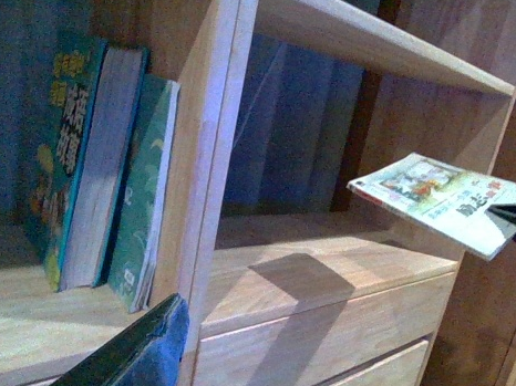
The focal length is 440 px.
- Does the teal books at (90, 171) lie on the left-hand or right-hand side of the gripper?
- Left.
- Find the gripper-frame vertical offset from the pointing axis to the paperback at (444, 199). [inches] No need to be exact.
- Down 6 in.
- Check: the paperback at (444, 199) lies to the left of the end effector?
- Nope.
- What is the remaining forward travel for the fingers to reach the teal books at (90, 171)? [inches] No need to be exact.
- Around 12 in.
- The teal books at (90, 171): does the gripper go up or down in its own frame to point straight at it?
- Down.
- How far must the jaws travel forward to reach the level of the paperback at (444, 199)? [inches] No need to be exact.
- Around 14 in.
